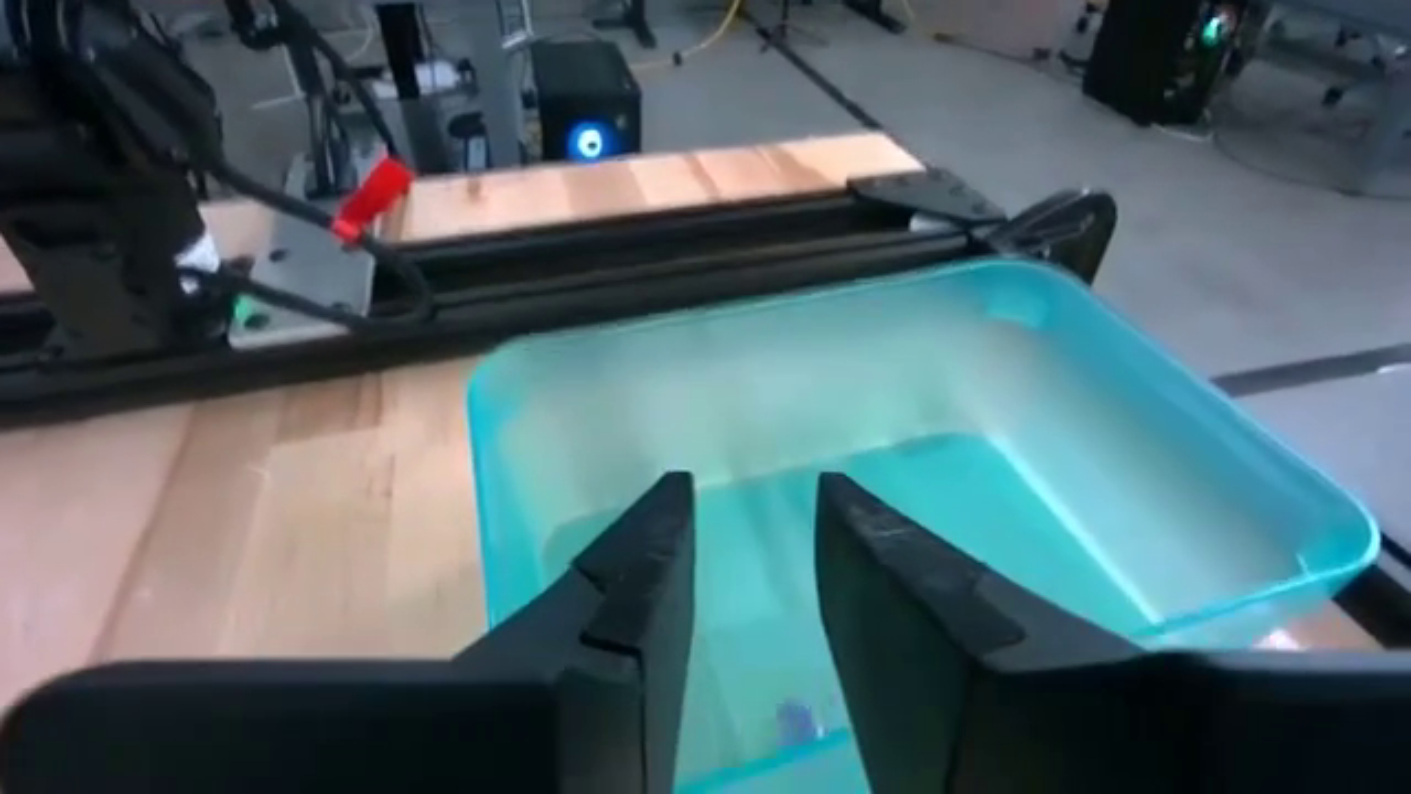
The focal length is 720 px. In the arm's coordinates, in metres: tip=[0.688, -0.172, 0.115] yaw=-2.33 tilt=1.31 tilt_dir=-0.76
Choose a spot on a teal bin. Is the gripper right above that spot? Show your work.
Teal bin: pixel (1147, 444)
Going straight down, the gripper lands: below the picture
Offset right in the picture ≈ 0.120 m
Offset up in the picture ≈ 0.082 m
Picture right, in the arm's axes = (cos(yaw), sin(yaw)) = (cos(-2.33), sin(-2.33)) = (-0.688, -0.725)
Picture up, in the arm's axes = (-sin(yaw), cos(yaw)) = (0.725, -0.688)
Move = offset right × picture right + offset up × picture up = 0.120 × (-0.688, -0.725) + 0.082 × (0.725, -0.688) = (-0.023, -0.143) m
New position = tip + move = (0.688, -0.172) + (-0.023, -0.143) = (0.665, -0.315) m
Distance to move = √((-0.023)² + (-0.143)²) = 0.145 m
Lined up (within 0.02 m)? 0.145 ≥ 0.02, so no
